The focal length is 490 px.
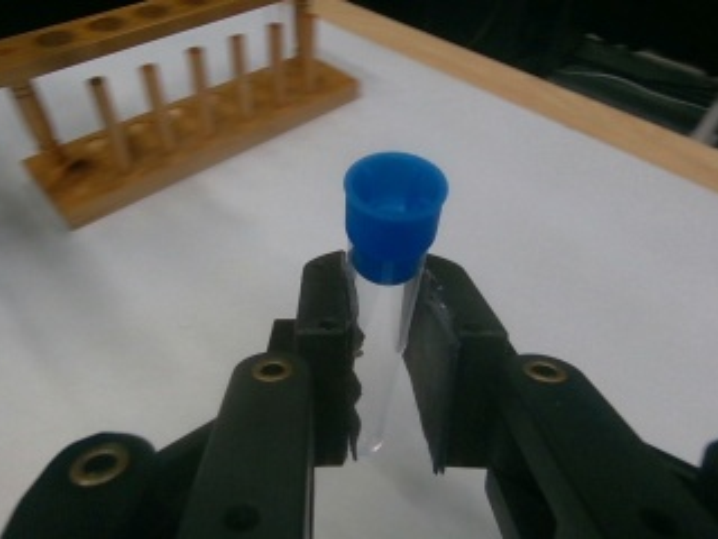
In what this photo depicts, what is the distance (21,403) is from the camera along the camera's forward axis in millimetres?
205

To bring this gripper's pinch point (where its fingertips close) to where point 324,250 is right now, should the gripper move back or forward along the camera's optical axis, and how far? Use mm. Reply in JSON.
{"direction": "forward", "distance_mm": 167}

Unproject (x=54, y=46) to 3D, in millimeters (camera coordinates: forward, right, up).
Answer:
(253, -164, 121)

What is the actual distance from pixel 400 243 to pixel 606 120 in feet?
1.449

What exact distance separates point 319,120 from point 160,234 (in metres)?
0.158

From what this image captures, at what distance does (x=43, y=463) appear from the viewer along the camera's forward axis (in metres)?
0.188

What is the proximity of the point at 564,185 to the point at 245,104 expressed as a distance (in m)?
0.222

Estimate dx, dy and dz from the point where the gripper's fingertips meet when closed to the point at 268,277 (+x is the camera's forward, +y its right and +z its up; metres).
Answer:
(0.150, -0.052, 0.002)

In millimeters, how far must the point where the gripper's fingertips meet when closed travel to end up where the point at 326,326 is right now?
38

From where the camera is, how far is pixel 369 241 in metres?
0.067

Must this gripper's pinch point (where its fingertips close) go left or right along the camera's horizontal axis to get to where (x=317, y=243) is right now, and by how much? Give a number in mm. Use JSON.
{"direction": "left", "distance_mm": 27}

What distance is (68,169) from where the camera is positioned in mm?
292

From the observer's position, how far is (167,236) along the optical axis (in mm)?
279

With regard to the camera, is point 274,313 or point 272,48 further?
point 272,48

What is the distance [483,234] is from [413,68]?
0.215 metres

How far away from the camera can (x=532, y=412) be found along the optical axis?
0.063 metres

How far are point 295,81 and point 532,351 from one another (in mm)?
264

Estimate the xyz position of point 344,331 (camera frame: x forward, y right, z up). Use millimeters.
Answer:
(73, -2, -9)

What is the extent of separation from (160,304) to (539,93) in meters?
0.390

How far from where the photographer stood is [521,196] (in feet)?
1.057

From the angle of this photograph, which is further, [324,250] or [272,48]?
[272,48]

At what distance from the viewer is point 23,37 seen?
0.841 feet

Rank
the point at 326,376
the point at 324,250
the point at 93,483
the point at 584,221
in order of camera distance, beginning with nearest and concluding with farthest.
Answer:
1. the point at 93,483
2. the point at 326,376
3. the point at 324,250
4. the point at 584,221

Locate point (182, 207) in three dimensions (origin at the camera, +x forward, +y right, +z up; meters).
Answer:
(0.297, -0.110, 0.038)

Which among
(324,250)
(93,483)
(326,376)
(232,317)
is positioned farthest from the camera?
(324,250)

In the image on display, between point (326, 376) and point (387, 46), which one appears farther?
point (387, 46)

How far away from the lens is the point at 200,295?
0.252 meters
